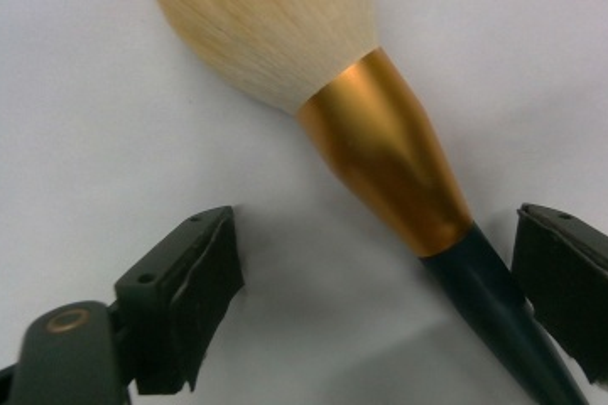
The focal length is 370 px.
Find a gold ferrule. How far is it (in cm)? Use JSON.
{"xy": [362, 118], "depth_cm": 7.3}
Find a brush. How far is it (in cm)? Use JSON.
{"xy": [293, 49], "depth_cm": 6.8}
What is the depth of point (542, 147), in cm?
10.1
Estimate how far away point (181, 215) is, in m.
0.097
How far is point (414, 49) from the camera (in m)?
0.097
